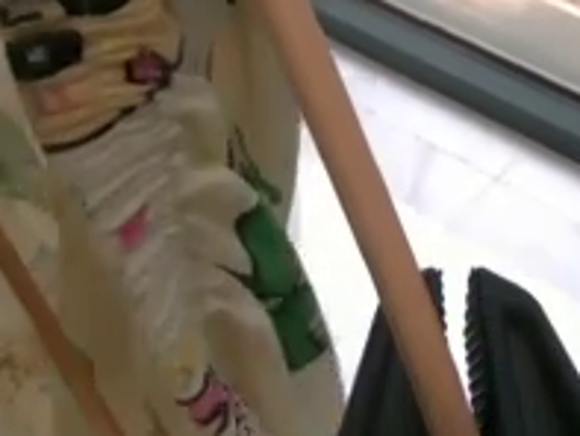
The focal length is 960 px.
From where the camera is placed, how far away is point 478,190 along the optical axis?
1558 millimetres

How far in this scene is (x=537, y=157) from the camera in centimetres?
160.9

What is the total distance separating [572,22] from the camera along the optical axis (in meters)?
1.55

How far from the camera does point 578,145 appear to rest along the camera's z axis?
156.6 cm

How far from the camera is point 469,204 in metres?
1.54

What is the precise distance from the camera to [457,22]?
1.72m

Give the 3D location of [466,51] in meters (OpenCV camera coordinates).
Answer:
(0.318, -0.295, 1.723)

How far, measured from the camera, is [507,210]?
152.3 cm

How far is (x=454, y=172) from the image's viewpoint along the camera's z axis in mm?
1589

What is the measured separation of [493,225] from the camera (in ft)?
4.93
